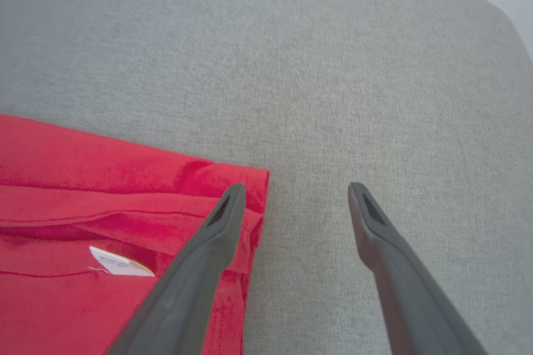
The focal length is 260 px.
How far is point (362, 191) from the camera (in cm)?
10.4
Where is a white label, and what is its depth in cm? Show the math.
Position in the image: (118, 262)
Edge pixels: (94, 257), (150, 276)
Size in pixels = sqrt((150 - 94)^2 + (276 - 257)^2) = 59 px
Physical size ≈ 3.1 cm
Distance = focal length * physical size / size in pixels = 260 * 3.1 / 59 = 13.7 cm
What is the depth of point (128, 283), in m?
0.153
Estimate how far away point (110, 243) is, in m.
0.145
